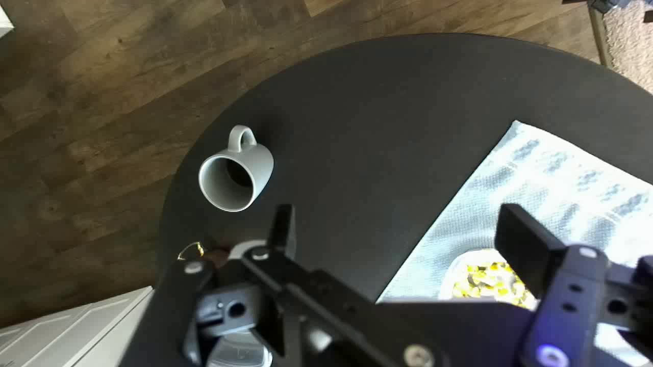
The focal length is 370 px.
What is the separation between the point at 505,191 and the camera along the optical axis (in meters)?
0.556

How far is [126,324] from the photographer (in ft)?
5.037

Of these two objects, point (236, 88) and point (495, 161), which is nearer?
point (495, 161)

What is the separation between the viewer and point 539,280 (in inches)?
5.15

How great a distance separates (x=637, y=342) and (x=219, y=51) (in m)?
1.455

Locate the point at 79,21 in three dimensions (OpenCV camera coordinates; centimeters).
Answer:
(-95.9, -63.1, 144.7)

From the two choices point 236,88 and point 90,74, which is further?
point 90,74

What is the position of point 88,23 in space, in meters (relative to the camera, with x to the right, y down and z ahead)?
(-0.923, -0.622, 1.444)

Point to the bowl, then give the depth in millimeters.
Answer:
(451, 277), 609 millimeters

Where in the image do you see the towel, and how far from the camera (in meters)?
[490,204], 0.568 meters

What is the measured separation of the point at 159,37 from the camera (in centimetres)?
140.4

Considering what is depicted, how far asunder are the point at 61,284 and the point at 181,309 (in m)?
2.503

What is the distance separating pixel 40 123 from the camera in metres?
1.683

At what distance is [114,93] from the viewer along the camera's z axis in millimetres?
1538

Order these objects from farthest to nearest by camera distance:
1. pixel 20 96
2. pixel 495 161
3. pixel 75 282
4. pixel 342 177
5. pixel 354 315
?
1. pixel 75 282
2. pixel 20 96
3. pixel 342 177
4. pixel 495 161
5. pixel 354 315

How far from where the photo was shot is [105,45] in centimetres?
146.3

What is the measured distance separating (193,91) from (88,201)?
83.7 centimetres

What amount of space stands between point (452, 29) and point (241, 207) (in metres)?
0.971

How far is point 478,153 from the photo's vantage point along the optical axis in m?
0.551
